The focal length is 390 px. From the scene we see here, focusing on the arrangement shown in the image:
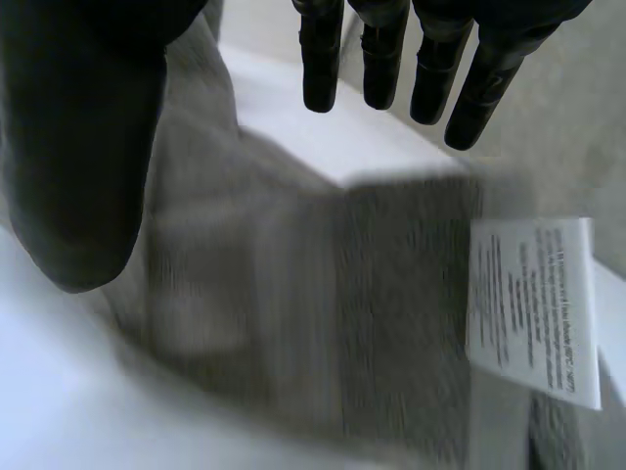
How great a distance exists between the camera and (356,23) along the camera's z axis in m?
0.872

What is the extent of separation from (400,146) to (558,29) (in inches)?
10.71

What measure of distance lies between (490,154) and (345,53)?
0.448 meters

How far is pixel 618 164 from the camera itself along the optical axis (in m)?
0.502

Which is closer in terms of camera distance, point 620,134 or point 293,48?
point 620,134

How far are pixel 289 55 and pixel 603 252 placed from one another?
2.282ft

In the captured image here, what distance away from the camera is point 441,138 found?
0.702m

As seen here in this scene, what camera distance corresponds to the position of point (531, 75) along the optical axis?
0.583m

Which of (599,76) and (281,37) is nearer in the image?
(599,76)

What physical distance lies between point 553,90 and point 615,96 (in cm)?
7.9

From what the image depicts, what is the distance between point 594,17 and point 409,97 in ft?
1.005

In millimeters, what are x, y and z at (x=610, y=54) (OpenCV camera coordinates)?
(399, -235, 506)

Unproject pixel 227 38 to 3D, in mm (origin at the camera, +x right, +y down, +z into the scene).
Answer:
(-166, -390, 774)

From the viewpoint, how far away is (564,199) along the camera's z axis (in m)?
0.552

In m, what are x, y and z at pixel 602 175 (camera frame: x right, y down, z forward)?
(0.395, -0.076, 0.516)

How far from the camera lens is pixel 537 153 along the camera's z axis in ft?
1.900

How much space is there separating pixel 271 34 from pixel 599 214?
2.234 feet

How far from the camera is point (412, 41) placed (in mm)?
750

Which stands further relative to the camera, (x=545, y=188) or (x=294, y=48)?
(x=294, y=48)

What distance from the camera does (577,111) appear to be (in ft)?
1.761

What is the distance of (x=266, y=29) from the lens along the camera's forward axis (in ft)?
2.615
